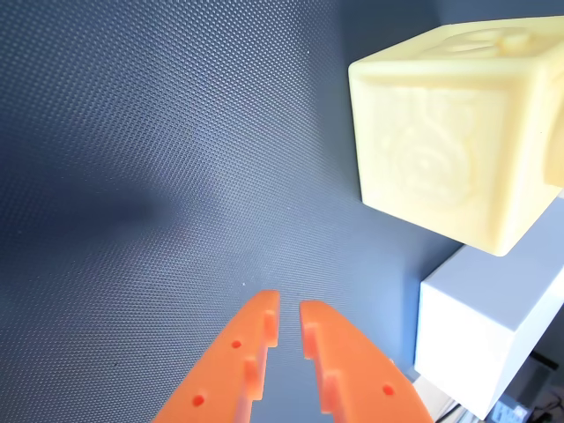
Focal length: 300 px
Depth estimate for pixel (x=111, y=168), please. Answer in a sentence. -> Its depth is about 12.6 cm.
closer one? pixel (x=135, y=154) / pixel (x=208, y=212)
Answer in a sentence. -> It looks like pixel (x=135, y=154) is nearer.
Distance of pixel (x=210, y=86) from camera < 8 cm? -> nope
